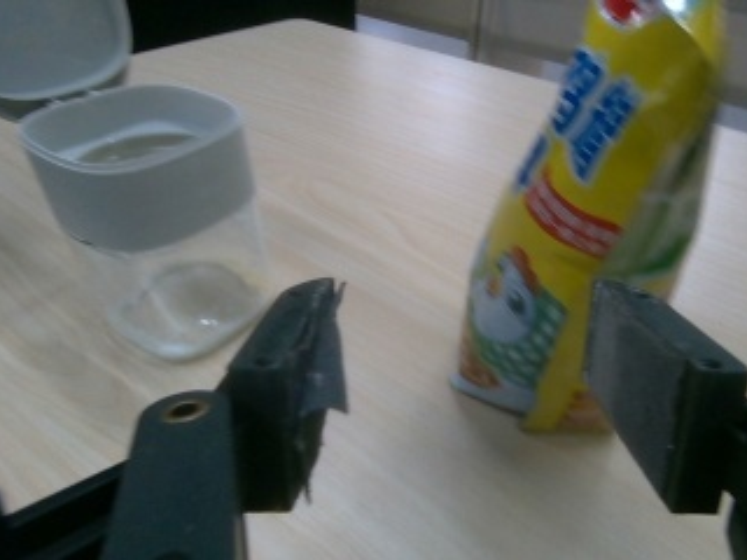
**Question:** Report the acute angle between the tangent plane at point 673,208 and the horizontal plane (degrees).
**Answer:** 86 deg

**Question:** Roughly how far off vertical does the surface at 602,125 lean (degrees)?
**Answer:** 13 deg

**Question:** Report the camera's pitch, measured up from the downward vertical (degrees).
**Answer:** 50 deg

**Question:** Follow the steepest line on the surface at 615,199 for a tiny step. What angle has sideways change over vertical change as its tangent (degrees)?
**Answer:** 6 deg

